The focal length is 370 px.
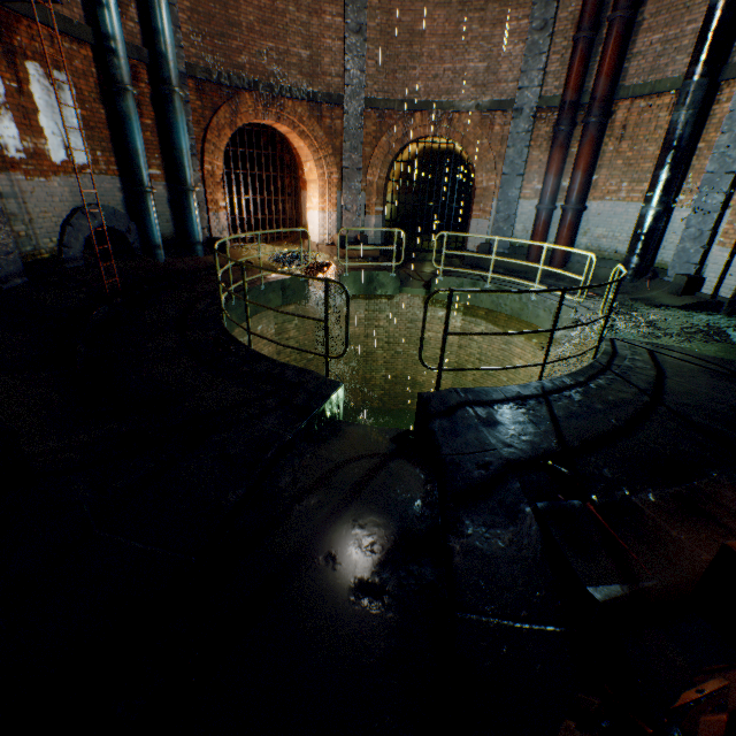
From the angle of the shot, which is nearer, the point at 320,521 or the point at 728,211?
the point at 320,521

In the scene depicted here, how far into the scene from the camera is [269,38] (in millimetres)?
10594

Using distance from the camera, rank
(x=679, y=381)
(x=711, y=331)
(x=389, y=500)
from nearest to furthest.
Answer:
(x=389, y=500)
(x=679, y=381)
(x=711, y=331)

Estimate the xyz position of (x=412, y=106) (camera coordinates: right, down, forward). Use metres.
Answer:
(1.46, -8.63, 12.14)

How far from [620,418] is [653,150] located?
931cm

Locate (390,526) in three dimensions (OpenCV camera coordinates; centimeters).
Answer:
(17, 123, 287)

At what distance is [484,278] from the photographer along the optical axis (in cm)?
1085

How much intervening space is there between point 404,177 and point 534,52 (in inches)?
525

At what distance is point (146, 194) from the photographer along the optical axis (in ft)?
29.2

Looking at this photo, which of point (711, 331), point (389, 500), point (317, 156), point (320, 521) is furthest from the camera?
point (317, 156)

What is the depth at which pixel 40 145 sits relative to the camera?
22.9ft

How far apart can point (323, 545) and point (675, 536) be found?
2408 millimetres

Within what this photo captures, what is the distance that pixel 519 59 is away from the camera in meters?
11.0

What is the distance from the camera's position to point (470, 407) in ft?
13.6

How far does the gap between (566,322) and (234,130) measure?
1068 centimetres

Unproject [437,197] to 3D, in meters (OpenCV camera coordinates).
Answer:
(4.98, -12.22, 26.33)

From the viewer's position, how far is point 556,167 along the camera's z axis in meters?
10.9

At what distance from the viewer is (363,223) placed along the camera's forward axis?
1376 centimetres

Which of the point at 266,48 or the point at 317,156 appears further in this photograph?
the point at 317,156

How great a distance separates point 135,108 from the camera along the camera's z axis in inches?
323

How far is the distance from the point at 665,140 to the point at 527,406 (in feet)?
29.4

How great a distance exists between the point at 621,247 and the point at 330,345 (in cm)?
897

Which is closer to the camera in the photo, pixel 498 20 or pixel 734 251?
pixel 734 251
